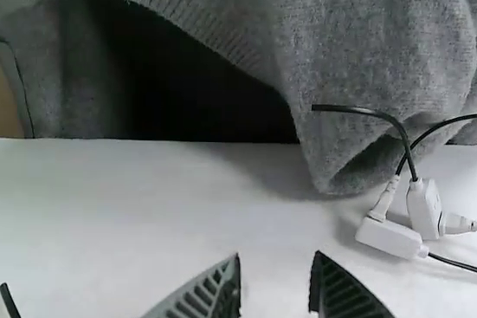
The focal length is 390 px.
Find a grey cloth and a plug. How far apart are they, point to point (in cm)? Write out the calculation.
Grey cloth: pixel (422, 52), depth ≈ 26.1 cm
Plug: pixel (385, 236), depth ≈ 28.1 cm
Difference in the image plane ≈ 12.5 cm
Depth difference = 28.1 − 26.1 = 2.0 cm
Straight-line distance = √(difference in the image plane² + depth difference²) = √(12.5² + 2.0²) = 12.7 cm
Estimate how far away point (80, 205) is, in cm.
28.4
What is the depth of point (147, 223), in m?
0.281
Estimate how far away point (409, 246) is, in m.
0.275
